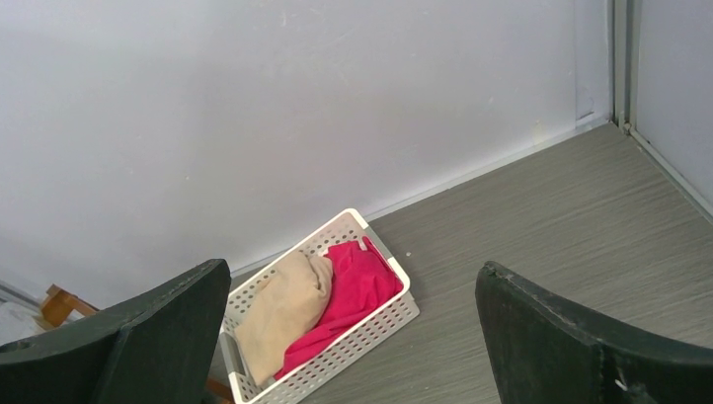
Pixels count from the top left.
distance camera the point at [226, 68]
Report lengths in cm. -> I'd say 61 centimeters.
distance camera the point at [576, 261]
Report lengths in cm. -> I'd say 59 centimeters.
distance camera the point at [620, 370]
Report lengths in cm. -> I'd say 7 centimeters.
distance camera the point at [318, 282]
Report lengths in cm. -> I'd say 61 centimeters.
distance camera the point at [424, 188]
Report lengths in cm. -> I'd say 80 centimeters.
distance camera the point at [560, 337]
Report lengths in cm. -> I'd say 9 centimeters.
